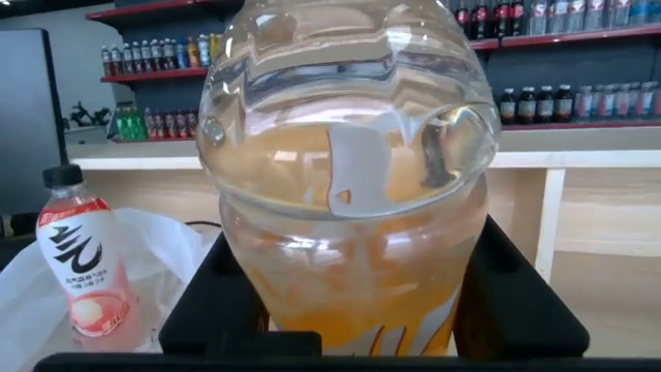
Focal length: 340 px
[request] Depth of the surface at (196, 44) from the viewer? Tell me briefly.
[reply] Maybe 1.876 m.
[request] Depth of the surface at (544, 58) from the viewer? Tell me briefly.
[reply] Maybe 1.656 m.
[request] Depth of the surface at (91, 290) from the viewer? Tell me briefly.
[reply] Maybe 0.341 m.
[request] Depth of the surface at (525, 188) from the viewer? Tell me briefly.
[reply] Maybe 0.457 m.
